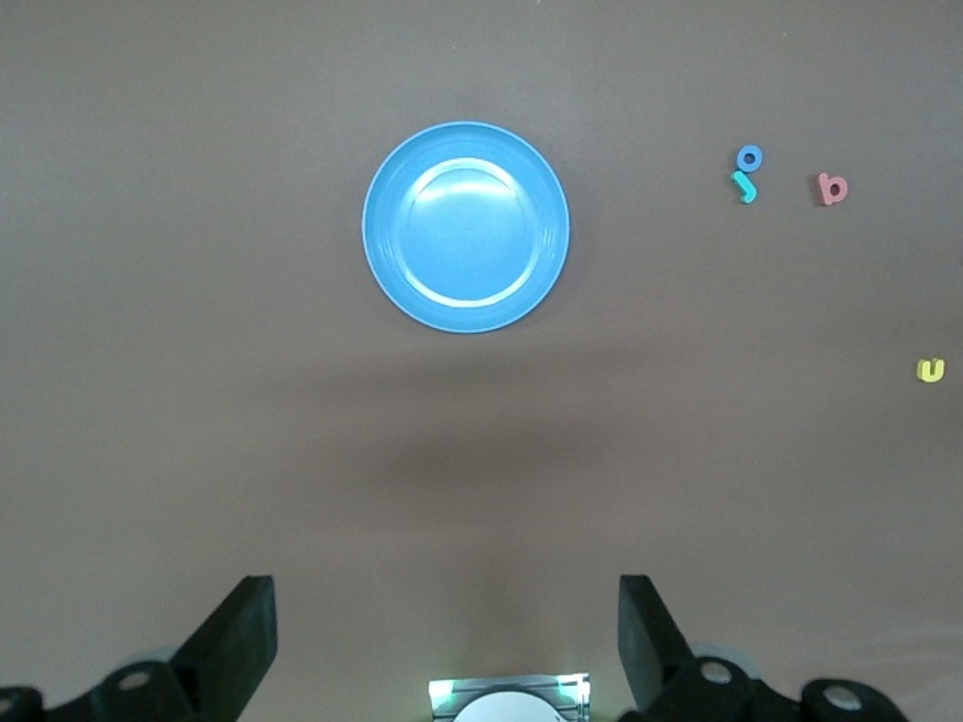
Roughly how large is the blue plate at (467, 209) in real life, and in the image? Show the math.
Physical span: about 19.6 cm
Edges: (465, 122), (465, 331)
Apparent span = 331 - 122 = 209 px
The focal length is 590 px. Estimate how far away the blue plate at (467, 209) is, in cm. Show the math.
Distance = focal length * physical span / apparent span = 590 * 19.6 / 209 = 55.3 cm
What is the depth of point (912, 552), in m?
0.671
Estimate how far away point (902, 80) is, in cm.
55.4
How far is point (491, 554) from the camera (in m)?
0.658
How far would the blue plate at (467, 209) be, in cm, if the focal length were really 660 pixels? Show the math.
Distance = focal length * physical span / apparent span = 660 * 19.6 / 209 = 61.9 cm
